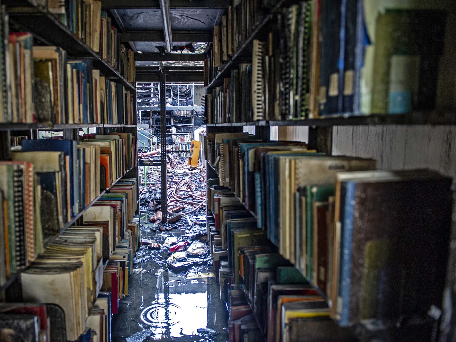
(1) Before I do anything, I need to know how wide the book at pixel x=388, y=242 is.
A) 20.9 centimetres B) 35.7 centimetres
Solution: A
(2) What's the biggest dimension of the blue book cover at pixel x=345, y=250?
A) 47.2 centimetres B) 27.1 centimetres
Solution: B
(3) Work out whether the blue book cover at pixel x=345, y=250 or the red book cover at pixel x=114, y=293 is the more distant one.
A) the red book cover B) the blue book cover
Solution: A
